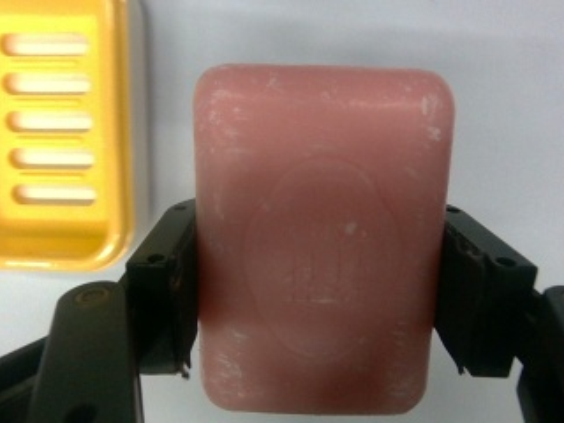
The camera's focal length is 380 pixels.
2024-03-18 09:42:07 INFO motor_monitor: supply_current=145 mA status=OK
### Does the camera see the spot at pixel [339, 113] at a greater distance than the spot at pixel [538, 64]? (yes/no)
no

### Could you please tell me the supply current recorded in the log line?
145 mA

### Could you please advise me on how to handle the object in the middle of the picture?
Grip its sides gently but firmly

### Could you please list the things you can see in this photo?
There is a pink bar held between black gripper jaws, and a yellow slotted tray on a white surface.

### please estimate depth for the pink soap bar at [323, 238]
I'd say 2.7 inches.

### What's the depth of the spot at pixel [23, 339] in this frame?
8.1 inches, roughly.

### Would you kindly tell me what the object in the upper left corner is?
A yellow slotted dish

